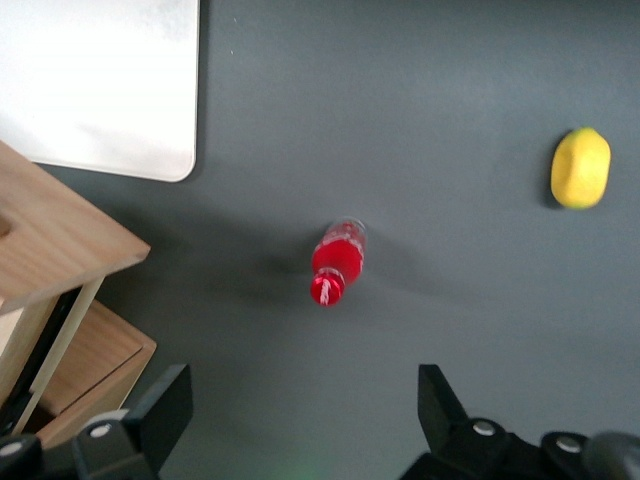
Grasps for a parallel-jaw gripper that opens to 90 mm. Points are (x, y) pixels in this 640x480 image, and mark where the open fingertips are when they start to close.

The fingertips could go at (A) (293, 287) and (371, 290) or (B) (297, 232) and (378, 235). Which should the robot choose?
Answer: A

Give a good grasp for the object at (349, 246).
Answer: [[297, 267], [367, 281]]

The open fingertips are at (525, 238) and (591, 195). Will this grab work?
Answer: No

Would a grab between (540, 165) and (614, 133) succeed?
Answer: Yes

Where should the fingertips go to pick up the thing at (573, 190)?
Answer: [[535, 179], [616, 164]]

